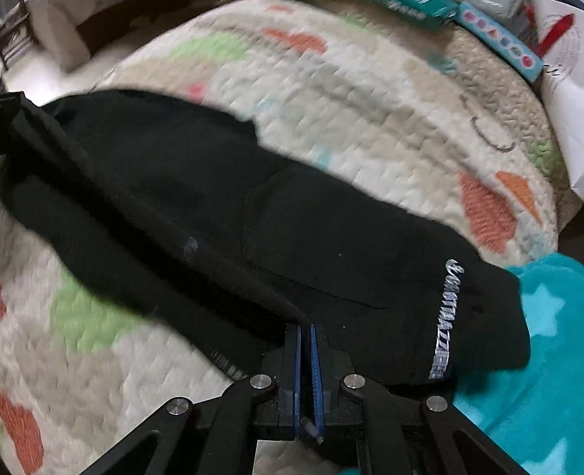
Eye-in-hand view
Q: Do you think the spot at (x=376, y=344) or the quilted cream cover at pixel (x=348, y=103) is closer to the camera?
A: That's the spot at (x=376, y=344).
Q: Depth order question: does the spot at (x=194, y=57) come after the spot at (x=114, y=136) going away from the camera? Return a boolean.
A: true
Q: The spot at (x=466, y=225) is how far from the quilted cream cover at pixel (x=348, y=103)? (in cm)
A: The distance is about 17.9 centimetres.
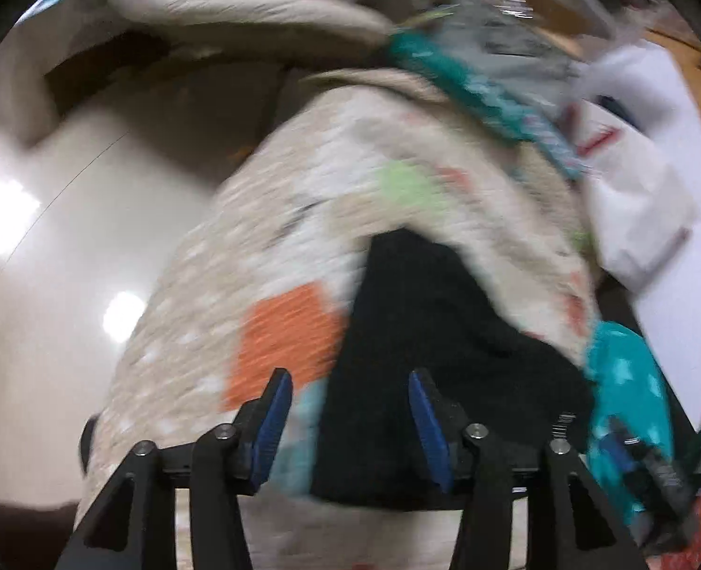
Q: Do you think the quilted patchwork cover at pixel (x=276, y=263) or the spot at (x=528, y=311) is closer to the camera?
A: That's the quilted patchwork cover at pixel (x=276, y=263).
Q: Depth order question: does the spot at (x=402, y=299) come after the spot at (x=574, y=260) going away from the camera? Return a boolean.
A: false
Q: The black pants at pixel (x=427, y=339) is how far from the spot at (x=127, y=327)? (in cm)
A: The distance is about 50.1 centimetres.
